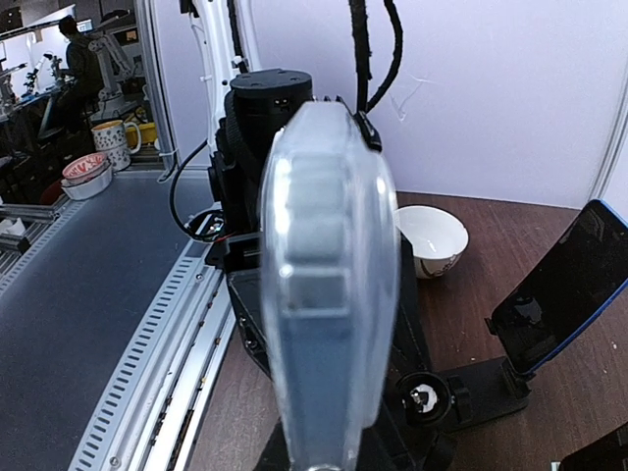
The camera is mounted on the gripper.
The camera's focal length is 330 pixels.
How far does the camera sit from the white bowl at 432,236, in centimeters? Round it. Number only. 47
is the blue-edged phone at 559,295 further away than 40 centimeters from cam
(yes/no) No.
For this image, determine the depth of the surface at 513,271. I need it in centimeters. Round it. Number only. 45
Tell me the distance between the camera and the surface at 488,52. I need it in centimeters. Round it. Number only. 50
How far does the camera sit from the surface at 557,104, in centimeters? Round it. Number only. 53
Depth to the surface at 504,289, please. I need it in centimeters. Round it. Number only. 42
